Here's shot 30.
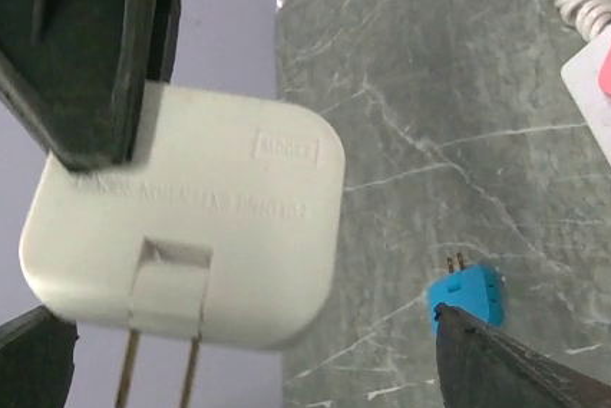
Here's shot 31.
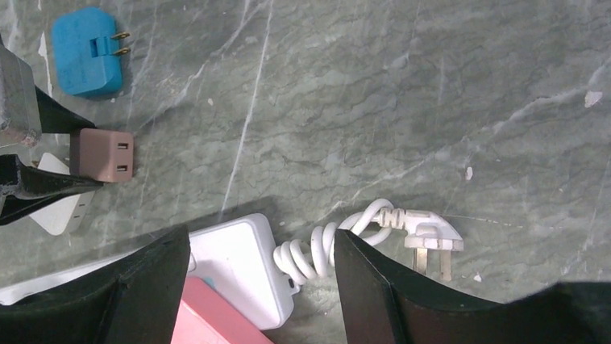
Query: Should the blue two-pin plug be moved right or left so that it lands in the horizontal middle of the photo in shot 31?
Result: right
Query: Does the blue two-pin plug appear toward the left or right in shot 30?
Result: right
